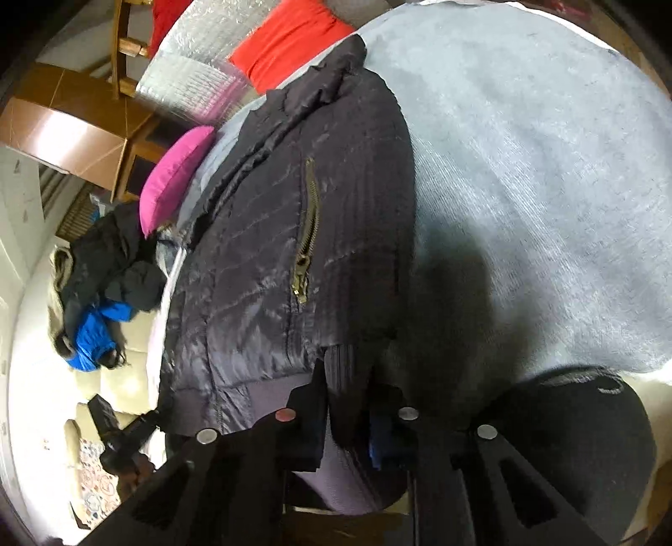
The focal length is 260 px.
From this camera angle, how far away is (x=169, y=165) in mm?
577

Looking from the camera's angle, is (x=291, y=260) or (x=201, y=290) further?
(x=201, y=290)

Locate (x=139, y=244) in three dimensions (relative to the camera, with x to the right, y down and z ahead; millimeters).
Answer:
(-725, -178, 714)

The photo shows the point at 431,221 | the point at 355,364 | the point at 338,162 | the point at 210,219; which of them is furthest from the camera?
the point at 210,219

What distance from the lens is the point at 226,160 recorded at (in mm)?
417

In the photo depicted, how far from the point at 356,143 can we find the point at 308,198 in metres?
0.055

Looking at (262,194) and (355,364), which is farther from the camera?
(262,194)

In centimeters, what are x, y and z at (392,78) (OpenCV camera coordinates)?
(5.8, -24.3, 21.2)

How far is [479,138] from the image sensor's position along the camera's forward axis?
12.5 centimetres

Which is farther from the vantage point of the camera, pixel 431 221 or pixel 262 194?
pixel 262 194

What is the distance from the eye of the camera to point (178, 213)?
743 mm

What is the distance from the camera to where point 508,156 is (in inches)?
4.29

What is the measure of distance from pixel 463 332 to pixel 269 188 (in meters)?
0.235

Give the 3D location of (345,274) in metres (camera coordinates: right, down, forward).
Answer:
(0.002, -0.008, 0.109)

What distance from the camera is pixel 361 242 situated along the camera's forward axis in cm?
11.6

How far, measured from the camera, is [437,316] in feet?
0.400

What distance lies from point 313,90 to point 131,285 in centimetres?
82.0

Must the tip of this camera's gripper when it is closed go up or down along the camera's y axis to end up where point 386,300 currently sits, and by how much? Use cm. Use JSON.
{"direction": "up", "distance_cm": 3.3}

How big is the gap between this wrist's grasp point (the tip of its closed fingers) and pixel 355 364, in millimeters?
36

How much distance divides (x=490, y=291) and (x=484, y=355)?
3.0 cm

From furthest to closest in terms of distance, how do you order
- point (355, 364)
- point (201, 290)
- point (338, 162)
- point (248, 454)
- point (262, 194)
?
point (201, 290), point (262, 194), point (338, 162), point (355, 364), point (248, 454)

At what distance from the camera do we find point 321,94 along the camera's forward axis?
24.8 centimetres

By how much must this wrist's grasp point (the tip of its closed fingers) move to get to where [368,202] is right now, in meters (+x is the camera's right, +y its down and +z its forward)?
(0.014, -0.084, 0.000)

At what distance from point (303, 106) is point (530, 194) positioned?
0.952 feet

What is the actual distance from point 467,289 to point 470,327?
0.061 feet

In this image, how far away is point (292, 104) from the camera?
290mm

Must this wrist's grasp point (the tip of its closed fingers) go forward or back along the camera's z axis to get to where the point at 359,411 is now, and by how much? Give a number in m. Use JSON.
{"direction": "back", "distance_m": 0.038}
